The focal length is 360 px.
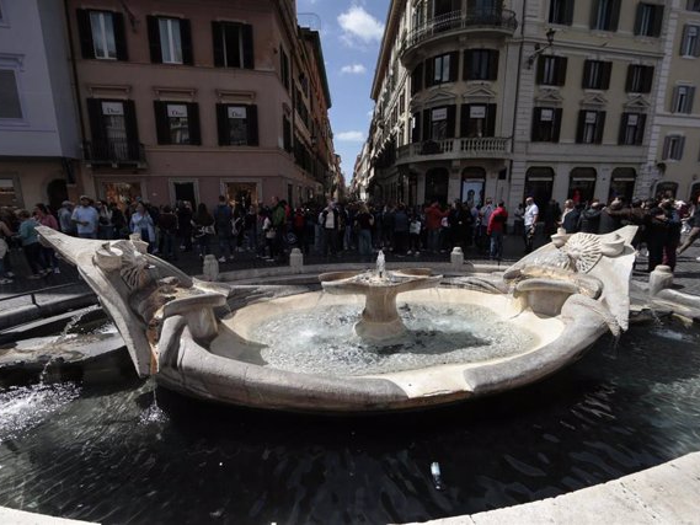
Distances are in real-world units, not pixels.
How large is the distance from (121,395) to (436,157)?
2041 centimetres

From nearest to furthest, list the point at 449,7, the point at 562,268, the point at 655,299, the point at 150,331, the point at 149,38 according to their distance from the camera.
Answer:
1. the point at 150,331
2. the point at 562,268
3. the point at 655,299
4. the point at 149,38
5. the point at 449,7

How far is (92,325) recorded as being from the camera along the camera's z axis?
5.57 metres

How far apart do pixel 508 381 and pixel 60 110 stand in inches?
764

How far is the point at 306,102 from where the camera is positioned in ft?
93.6

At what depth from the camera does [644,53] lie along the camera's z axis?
2175cm

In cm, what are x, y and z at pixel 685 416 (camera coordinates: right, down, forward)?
(308, 141, 344)

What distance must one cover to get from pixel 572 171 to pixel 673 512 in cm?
2415

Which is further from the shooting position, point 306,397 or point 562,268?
point 562,268

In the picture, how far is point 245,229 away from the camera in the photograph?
1167 cm

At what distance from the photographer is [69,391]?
3.75m

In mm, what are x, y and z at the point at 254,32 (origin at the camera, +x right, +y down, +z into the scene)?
(-4321, -10307, 16022)

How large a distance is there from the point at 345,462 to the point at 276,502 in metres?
0.60

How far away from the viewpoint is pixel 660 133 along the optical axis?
76.2 ft

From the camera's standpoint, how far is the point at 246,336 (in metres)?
4.68

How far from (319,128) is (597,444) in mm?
40369

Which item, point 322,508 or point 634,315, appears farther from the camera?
point 634,315

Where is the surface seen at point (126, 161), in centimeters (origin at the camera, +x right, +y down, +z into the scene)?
(-971, -437, 1527)

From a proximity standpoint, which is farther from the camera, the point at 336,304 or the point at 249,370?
the point at 336,304

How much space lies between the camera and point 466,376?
10.1ft

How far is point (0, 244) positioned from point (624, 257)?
38.7 ft

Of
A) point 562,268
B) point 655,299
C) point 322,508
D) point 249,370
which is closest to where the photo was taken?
point 322,508

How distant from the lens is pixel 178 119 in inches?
629
